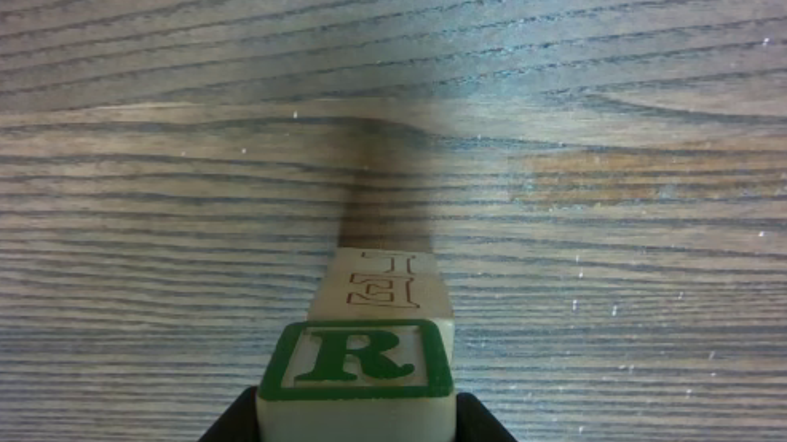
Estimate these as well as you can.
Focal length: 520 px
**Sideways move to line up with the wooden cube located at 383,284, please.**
Right: 2 mm

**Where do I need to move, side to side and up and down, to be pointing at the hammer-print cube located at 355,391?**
Left: 3 mm, up: 15 mm

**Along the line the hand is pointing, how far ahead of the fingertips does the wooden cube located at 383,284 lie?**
36 mm

